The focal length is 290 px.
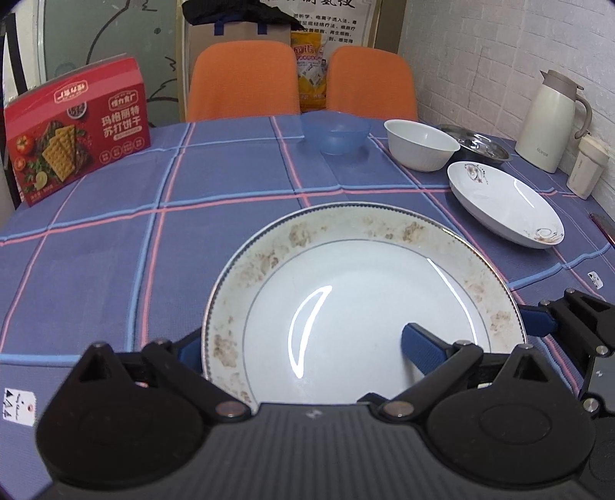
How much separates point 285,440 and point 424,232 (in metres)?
0.152

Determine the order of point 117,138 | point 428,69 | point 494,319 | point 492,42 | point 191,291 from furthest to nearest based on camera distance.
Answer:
1. point 428,69
2. point 492,42
3. point 117,138
4. point 191,291
5. point 494,319

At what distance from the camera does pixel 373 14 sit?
1.017 metres

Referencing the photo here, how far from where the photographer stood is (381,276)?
0.554 ft

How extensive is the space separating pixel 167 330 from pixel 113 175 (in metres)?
0.273

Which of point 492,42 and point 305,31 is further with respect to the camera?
point 305,31

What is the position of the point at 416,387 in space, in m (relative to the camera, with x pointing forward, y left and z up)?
(0.069, -0.027, -0.036)

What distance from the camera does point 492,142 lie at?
16.94 inches

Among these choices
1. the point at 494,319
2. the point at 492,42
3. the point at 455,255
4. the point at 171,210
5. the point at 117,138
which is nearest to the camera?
the point at 494,319

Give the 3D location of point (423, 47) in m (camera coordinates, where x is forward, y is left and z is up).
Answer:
(0.985, -0.478, 0.951)

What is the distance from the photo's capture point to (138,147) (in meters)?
0.354

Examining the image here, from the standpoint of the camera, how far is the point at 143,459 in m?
0.037

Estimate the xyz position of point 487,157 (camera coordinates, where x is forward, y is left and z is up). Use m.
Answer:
(0.360, -0.257, 0.148)

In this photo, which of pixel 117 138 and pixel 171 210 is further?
pixel 117 138

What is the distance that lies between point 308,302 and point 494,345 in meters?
0.112

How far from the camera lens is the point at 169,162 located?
1.076 feet

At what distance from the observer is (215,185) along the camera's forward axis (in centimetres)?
29.5

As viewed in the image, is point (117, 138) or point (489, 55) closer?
point (117, 138)

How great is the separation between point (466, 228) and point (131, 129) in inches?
18.50

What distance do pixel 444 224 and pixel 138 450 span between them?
308 millimetres

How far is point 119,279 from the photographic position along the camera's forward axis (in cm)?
18.8

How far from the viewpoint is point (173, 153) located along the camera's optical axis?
1.153 ft

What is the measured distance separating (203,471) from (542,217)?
0.433m
